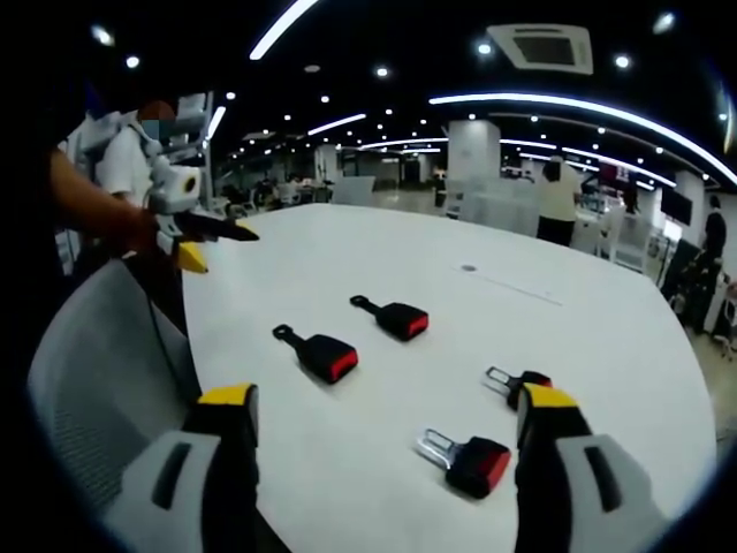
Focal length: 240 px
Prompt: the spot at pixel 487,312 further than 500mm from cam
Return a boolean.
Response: False

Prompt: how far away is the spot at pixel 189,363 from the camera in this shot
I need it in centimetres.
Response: Roughly 27.8cm.

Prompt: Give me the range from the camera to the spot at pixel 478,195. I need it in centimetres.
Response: Roughly 139.4cm.

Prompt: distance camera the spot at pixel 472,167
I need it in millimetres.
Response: Roughly 4605mm.

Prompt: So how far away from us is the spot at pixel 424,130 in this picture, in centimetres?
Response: Roughly 535.1cm.

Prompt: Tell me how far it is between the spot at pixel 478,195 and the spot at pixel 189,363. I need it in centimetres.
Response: Roughly 161.3cm.

